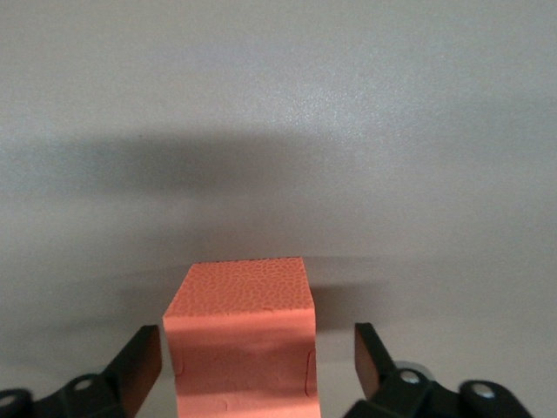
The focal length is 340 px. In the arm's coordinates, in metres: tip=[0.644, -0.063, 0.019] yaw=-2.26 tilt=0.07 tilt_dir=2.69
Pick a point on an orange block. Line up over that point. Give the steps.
Orange block: pixel (241, 335)
Going straight down, the gripper lands at: (258, 333)
Offset right in the image ≈ -0.005 m
Offset up in the image ≈ 0.018 m
Image right, in the arm's axes = (cos(yaw), sin(yaw)) = (cos(-2.26), sin(-2.26)) = (-0.636, -0.772)
Image up, in the arm's axes = (-sin(yaw), cos(yaw)) = (0.772, -0.636)
Move = offset right × image right + offset up × image up = -0.005 × (-0.636, -0.772) + 0.018 × (0.772, -0.636) = (0.017, -0.008) m
New position = tip + move = (0.644, -0.063) + (0.017, -0.008) = (0.661, -0.071) m
Length of the move = √(0.017² + (-0.008)²) = 0.019 m
Already lined up (within 0.02 m)? 0.019 < 0.02, so yes
